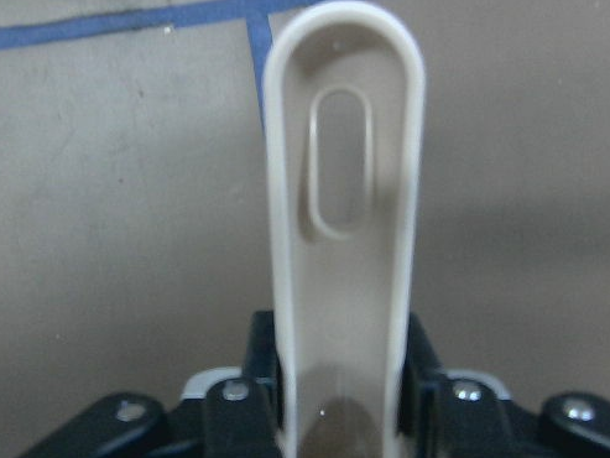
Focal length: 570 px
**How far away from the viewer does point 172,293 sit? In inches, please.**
About 10.7 in

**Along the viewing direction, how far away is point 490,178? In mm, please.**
About 260 mm

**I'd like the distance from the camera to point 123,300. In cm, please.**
About 27.2 cm

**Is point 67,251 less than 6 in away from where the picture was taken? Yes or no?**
No

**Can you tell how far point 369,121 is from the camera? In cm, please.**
About 15.6 cm

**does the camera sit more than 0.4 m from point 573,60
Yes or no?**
No

